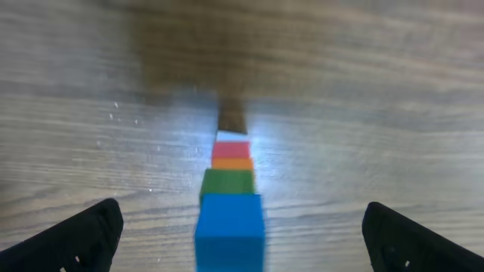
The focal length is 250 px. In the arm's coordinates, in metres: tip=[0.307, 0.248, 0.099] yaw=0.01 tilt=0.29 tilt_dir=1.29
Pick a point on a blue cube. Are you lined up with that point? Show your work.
Blue cube: at (231, 229)
Where the gripper would land: (242, 198)
Error right in the image ~ -0.005 m
Error up in the image ~ -0.005 m
Image right, in the arm's axes = (cos(yaw), sin(yaw)) = (cos(0.01), sin(0.01)) = (1.000, 0.010)
Image up, in the arm's axes = (-sin(yaw), cos(yaw)) = (-0.010, 1.000)
Move = error right * image right + error up * image up = -0.005 * (1.000, 0.010) + (-0.005) * (-0.010, 1.000) = (-0.005, -0.005) m
New position = tip + move = (0.307, 0.248) + (-0.005, -0.005) = (0.302, 0.243) m
Distance to move = sqrt((-0.005)**2 + (-0.005)**2) = 0.007 m
Lined up (within 0.02 m)? 0.007 < 0.02, so yes
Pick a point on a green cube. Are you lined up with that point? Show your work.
Green cube: at (224, 181)
Where the gripper would land: (242, 198)
Error right in the image ~ -0.009 m
Error up in the image ~ -0.002 m
Image right, in the arm's axes = (cos(yaw), sin(yaw)) = (cos(0.01), sin(0.01)) = (1.000, 0.010)
Image up, in the arm's axes = (-sin(yaw), cos(yaw)) = (-0.010, 1.000)
Move = error right * image right + error up * image up = -0.009 * (1.000, 0.010) + (-0.002) * (-0.010, 1.000) = (-0.009, -0.002) m
New position = tip + move = (0.307, 0.248) + (-0.009, -0.002) = (0.298, 0.246) m
Distance to move = sqrt((-0.009)**2 + (-0.002)**2) = 0.009 m
Lined up (within 0.02 m)? 0.009 < 0.02, so yes
